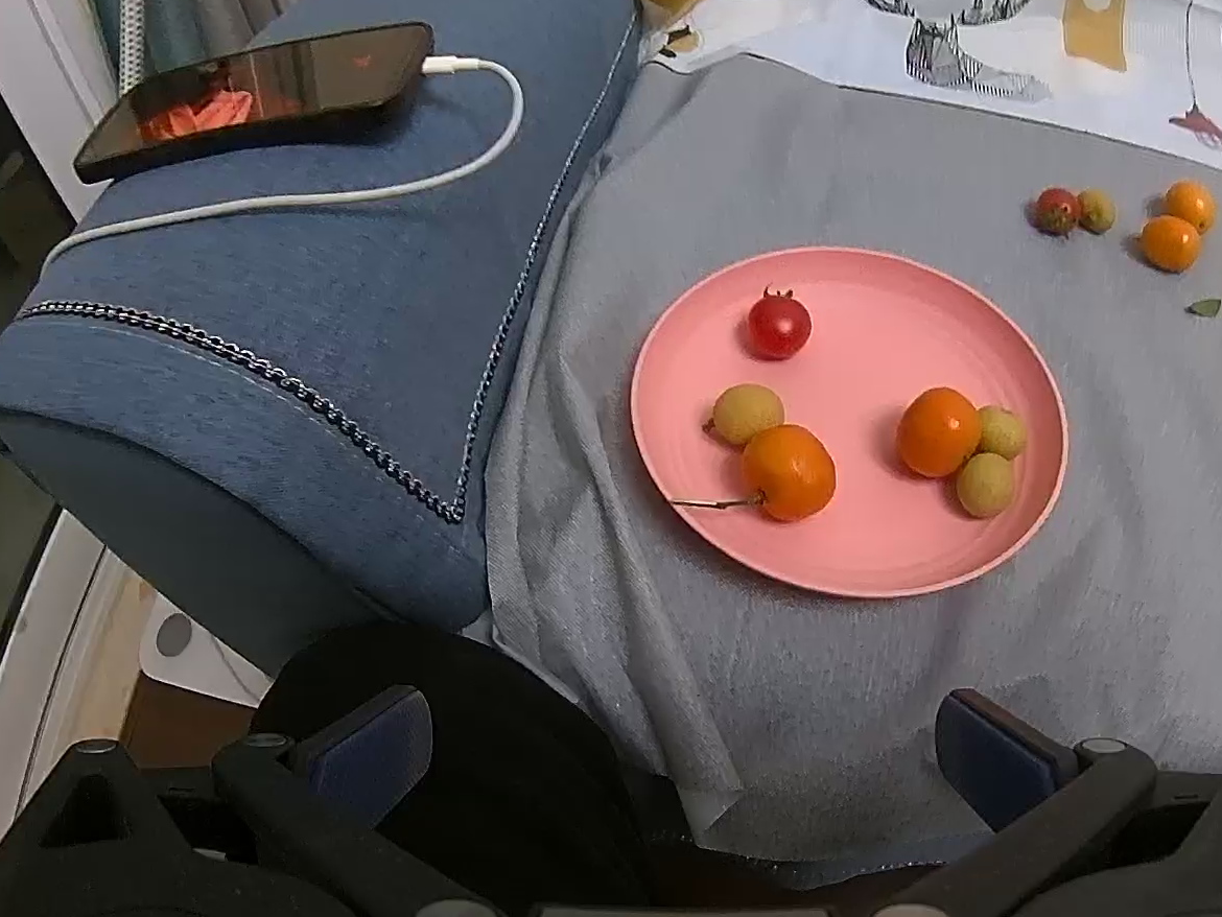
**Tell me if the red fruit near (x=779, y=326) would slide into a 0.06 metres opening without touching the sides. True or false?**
true

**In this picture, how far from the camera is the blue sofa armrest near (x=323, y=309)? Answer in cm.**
22.9 centimetres

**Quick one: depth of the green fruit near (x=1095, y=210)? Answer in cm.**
42.8 centimetres

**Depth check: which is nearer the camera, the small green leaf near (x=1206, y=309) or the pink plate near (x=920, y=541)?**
the pink plate

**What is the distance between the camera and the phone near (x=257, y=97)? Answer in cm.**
24.6 centimetres

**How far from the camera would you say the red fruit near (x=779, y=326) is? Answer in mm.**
361 millimetres

